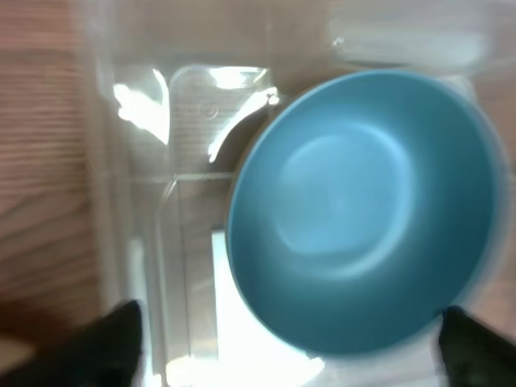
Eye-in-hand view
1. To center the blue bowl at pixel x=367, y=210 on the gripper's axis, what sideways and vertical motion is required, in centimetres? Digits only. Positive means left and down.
[-5.8, 5.8]
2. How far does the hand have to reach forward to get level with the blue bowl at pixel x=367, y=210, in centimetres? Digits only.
16.9
